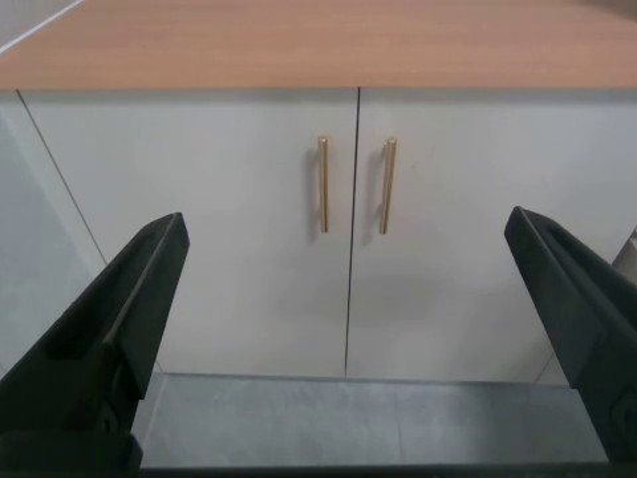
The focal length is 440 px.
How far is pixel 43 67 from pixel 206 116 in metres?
0.187

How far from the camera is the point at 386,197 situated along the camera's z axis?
54.1 centimetres

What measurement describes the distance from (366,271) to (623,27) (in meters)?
0.464

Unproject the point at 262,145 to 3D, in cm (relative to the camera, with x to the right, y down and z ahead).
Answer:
(-6.8, -11.1, 52.5)

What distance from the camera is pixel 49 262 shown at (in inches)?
24.09

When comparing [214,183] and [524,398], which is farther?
[524,398]

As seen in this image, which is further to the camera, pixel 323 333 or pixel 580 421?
pixel 580 421

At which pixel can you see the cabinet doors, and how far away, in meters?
(345, 186), 0.564 meters

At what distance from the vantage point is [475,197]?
1.865 ft

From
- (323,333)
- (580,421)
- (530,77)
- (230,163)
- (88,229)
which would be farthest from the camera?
(580,421)

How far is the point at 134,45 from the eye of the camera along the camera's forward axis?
0.531 m

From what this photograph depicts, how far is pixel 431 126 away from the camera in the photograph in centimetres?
49.7

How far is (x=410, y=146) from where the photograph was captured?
1.696 feet

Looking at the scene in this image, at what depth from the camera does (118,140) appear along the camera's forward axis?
52.8 cm

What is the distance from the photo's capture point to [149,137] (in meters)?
0.523

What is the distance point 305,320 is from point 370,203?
291mm

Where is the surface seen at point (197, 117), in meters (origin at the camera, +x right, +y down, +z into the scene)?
(-0.139, -0.138, 0.501)

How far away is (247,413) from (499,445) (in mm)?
541
